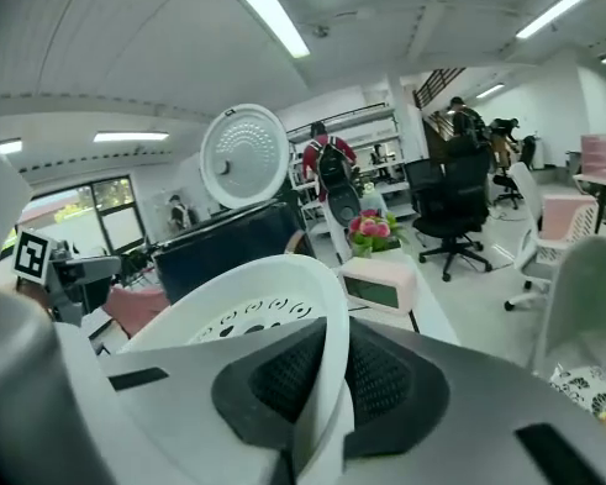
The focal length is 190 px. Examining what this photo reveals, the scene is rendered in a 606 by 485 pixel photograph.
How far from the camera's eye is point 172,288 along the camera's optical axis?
253 millimetres

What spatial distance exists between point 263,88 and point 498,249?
13.070ft

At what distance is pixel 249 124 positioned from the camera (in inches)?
16.25

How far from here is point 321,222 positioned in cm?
365.6

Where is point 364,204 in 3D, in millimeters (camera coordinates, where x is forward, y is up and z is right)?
(2224, 482, 773)

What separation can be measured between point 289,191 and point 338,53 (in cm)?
226.5

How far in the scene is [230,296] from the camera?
191mm

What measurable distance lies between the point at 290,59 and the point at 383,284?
3.02 metres

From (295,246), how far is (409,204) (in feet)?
10.99

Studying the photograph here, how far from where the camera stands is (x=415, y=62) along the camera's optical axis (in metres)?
2.02

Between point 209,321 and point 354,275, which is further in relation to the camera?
point 354,275

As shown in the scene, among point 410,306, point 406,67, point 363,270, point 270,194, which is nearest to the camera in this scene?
point 410,306

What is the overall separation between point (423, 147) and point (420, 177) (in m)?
3.17

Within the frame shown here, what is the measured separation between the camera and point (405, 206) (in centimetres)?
290.5

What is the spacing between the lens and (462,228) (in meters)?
1.12

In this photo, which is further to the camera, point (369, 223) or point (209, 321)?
point (369, 223)

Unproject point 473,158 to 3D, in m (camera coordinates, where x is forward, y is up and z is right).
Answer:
(1.045, 0.683, 1.381)

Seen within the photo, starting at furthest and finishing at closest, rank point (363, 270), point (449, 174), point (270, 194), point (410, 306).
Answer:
point (449, 174) → point (270, 194) → point (363, 270) → point (410, 306)

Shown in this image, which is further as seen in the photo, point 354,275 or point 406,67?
point 406,67

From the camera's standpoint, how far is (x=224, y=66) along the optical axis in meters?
1.77

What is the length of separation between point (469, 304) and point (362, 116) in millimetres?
2817

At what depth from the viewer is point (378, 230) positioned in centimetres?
33.2

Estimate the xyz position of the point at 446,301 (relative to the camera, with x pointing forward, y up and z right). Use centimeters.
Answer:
(111.9, -47.3, 104.5)
